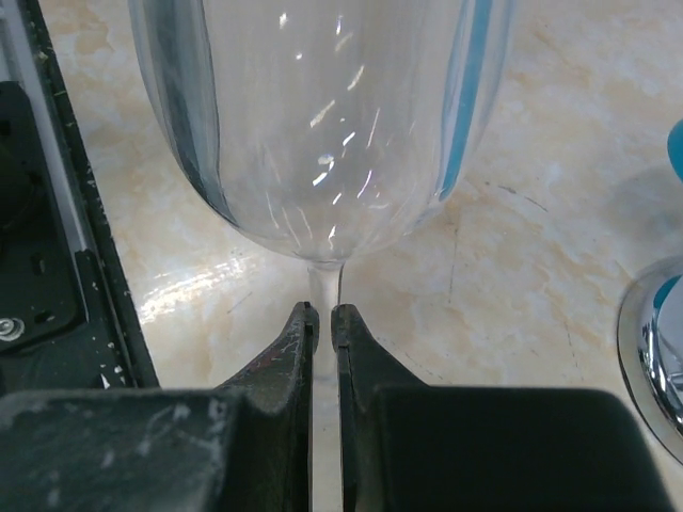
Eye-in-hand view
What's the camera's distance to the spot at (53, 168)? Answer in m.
0.283

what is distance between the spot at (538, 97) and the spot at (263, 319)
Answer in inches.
11.2

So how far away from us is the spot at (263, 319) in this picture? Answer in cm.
25.5

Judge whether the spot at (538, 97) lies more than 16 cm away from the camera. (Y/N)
Y

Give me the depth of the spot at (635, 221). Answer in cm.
30.2

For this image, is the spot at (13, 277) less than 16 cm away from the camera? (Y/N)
N

